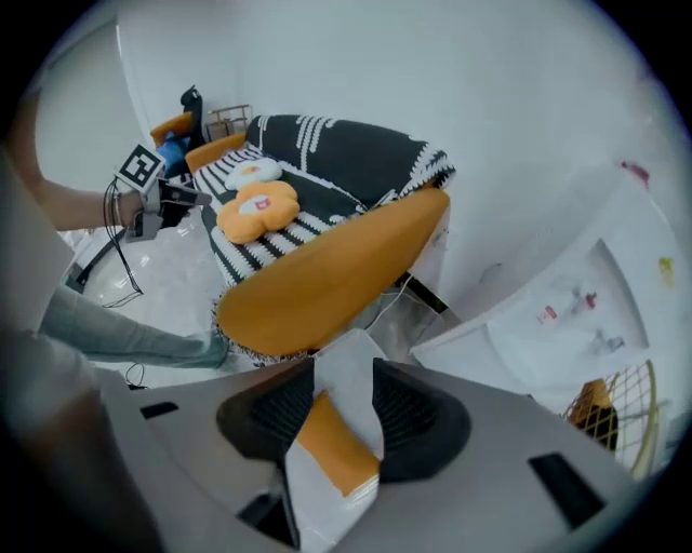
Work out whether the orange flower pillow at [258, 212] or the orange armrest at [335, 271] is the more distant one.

The orange flower pillow.

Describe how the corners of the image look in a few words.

Black, with heavy circular vignetting

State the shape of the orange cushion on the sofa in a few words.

Like a flower

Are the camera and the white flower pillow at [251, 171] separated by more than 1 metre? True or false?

False.

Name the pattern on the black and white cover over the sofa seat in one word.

Stripes

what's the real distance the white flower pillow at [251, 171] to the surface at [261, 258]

0.553 metres.

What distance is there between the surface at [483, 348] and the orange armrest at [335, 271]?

0.424 metres.

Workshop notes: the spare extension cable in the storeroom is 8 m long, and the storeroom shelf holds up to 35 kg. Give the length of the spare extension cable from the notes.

8 m

